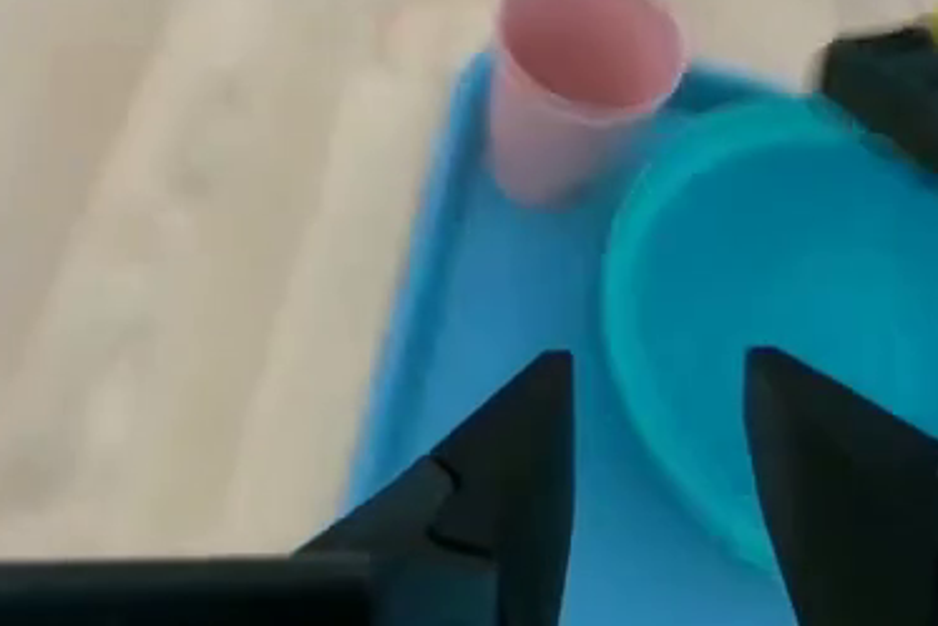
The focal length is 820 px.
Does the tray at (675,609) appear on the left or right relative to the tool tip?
Looks like right.
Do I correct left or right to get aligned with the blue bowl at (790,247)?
Hmm, right.
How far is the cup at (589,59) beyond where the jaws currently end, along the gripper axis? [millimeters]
Roughly 290 millimeters ahead of the tips.
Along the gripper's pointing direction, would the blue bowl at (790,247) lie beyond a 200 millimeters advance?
Yes.
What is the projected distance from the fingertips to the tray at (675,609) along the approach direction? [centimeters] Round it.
Approximately 19 centimeters.
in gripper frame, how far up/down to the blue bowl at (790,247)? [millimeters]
Move the gripper 102 millimeters down.
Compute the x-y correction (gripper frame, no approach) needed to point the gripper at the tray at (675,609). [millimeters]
It's 32 millimeters right and 226 millimeters down.
